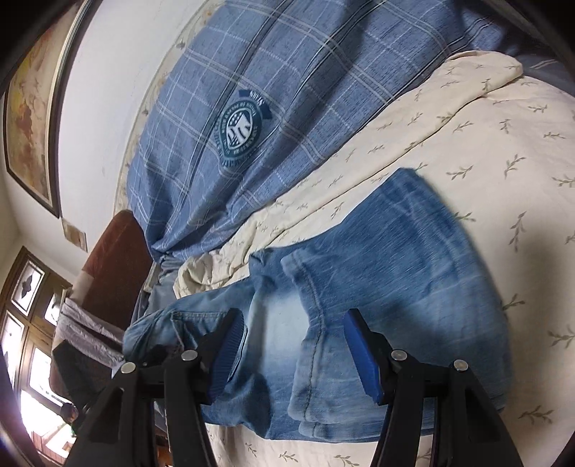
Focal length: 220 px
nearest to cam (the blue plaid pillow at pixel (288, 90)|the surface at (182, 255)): The blue plaid pillow at pixel (288, 90).
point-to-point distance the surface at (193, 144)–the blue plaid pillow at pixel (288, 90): 25.4 centimetres.
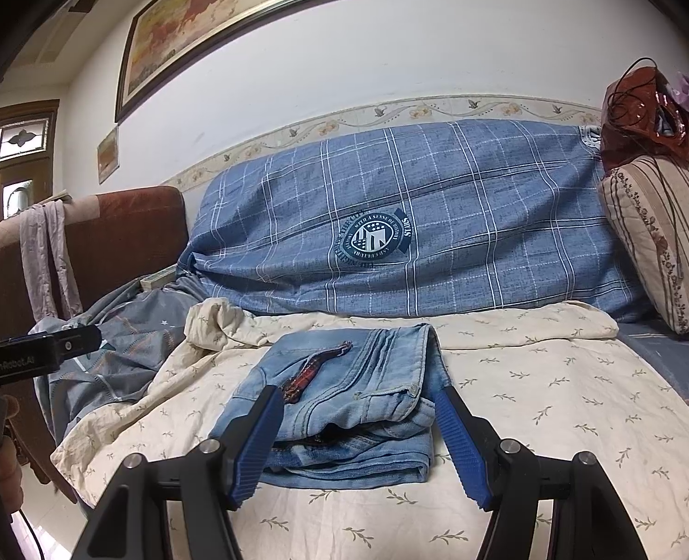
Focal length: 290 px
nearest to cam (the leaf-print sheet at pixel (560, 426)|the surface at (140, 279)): The leaf-print sheet at pixel (560, 426).
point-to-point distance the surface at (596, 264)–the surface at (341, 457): 55.3 centimetres.
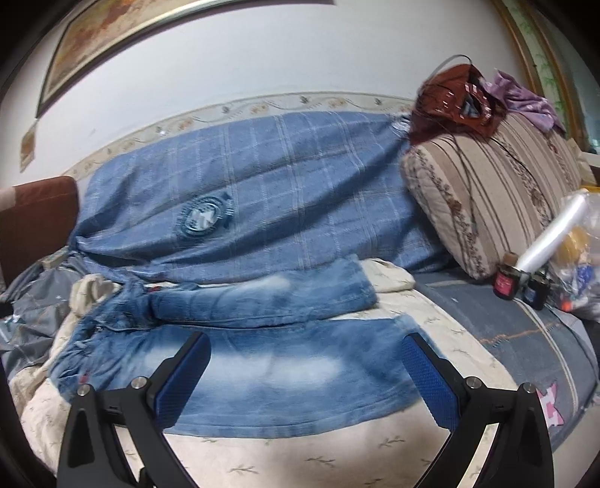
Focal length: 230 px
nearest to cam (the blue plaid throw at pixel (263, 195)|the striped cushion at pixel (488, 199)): The striped cushion.
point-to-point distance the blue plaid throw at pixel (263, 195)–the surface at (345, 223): 20.4 centimetres.
